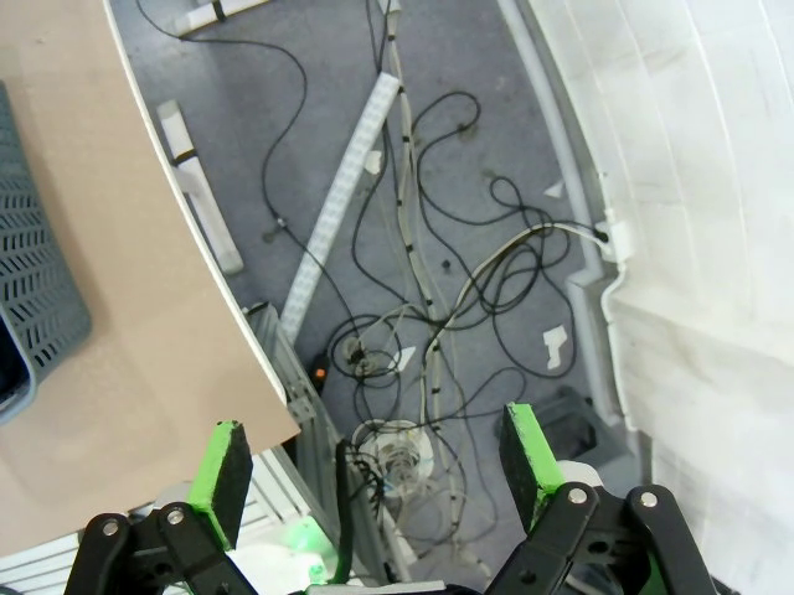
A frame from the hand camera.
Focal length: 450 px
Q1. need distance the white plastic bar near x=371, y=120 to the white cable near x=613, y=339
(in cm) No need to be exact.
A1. 103

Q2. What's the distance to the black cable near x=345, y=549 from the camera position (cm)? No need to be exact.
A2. 59

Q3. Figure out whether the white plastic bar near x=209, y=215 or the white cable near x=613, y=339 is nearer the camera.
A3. white plastic bar

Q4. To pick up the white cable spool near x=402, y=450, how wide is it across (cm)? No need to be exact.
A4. 19

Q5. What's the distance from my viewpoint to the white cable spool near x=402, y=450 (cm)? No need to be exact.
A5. 137

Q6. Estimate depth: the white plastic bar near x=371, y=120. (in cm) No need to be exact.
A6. 117

